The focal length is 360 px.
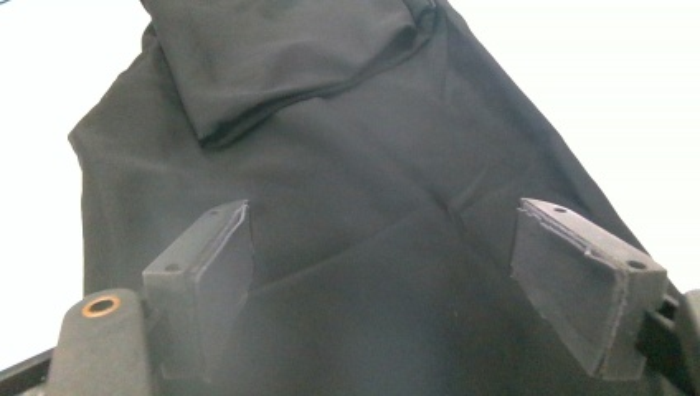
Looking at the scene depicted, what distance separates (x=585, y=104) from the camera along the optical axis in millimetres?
167

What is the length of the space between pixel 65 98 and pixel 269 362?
0.212 m

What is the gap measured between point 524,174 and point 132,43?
260 millimetres

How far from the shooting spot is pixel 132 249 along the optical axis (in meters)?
0.144

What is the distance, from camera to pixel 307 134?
0.585 ft

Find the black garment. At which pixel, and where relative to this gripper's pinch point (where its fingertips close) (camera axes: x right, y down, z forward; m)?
(331, 165), offset (-0.017, -0.024, 0.054)

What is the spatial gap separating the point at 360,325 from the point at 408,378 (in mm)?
23

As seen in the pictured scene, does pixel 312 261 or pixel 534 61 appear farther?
pixel 534 61

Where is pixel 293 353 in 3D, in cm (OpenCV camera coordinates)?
(-1.9, 5.4, 12.4)

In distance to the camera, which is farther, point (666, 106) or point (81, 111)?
point (81, 111)

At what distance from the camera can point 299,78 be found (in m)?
0.194

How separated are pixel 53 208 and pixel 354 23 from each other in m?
0.185

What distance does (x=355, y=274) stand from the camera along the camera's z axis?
13.6cm

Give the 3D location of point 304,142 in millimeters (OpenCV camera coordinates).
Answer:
(-22, -27, 175)

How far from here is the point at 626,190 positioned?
0.140 meters

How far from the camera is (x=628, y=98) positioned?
0.543ft

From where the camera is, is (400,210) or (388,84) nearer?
(400,210)

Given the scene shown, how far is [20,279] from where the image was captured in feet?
0.493
